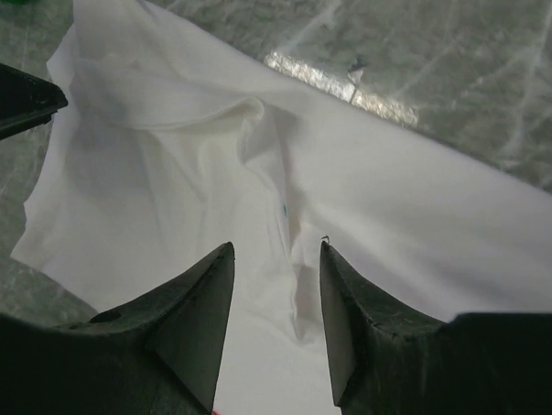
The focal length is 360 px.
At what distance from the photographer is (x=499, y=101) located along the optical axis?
0.593 ft

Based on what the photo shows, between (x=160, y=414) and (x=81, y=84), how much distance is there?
1.035ft

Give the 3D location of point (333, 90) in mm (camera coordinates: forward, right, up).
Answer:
(218, 35, 71)

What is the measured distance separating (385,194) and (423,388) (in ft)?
0.568

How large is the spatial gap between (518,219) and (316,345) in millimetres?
141

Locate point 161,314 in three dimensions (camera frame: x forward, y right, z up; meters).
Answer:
(0.078, -0.024, -0.023)

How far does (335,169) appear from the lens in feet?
0.718

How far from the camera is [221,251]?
5.27 inches

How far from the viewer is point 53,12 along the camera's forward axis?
0.322m

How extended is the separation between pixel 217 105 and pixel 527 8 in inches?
7.06

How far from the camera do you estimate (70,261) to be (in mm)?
350

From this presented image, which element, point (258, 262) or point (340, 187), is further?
point (258, 262)

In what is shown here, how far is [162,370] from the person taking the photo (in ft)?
0.227

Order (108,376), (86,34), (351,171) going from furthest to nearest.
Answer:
(86,34), (351,171), (108,376)

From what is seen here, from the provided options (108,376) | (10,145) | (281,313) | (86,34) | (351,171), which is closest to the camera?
(108,376)

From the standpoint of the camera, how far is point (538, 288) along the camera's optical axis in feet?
0.597

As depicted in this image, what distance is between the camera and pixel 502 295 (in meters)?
0.190

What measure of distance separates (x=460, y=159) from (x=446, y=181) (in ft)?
0.044

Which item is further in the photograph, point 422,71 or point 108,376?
point 422,71

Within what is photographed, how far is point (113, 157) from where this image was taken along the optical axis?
309 mm

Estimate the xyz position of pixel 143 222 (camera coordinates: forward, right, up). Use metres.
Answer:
(0.301, -0.110, -0.012)

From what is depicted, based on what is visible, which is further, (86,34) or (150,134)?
(86,34)

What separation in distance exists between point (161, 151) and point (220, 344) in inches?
7.60
